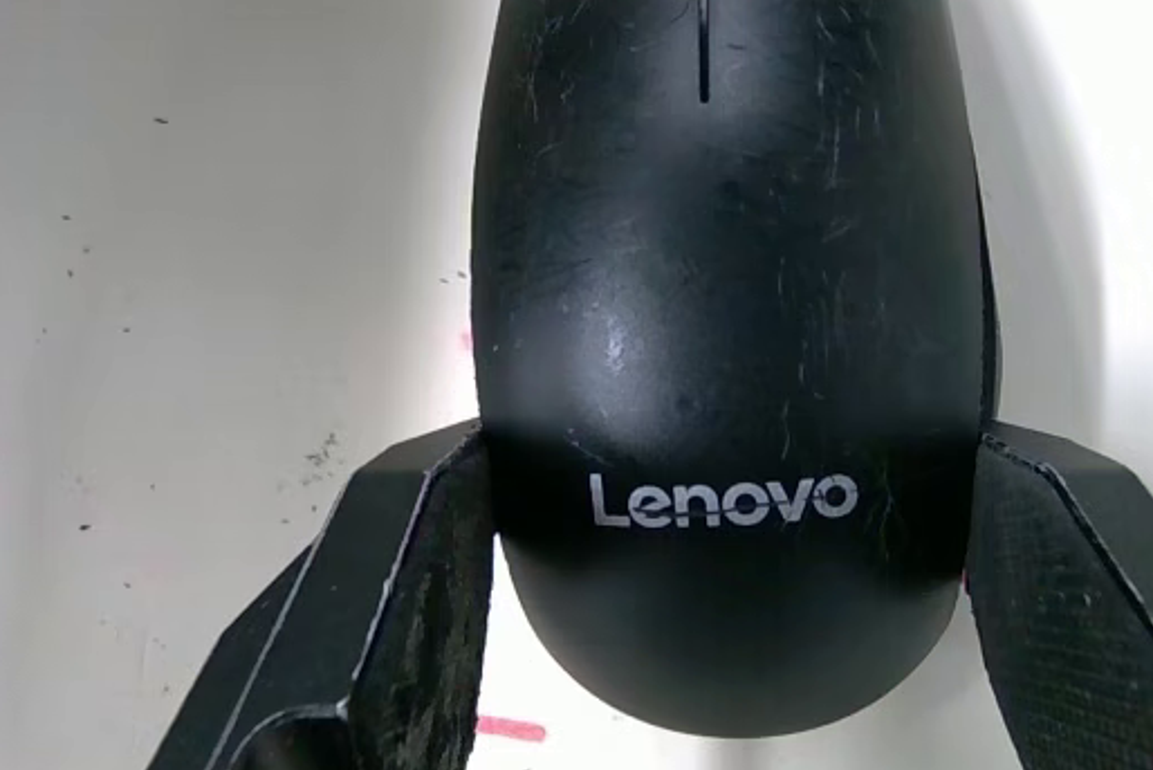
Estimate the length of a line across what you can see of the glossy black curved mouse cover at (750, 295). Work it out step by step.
Real span ≈ 5.5 cm
Opposite edges: (474, 295), (983, 295)
Apparent span = 983 − 474 = 509 px
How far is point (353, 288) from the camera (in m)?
0.132
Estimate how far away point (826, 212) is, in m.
0.087
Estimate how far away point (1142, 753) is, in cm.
6.0
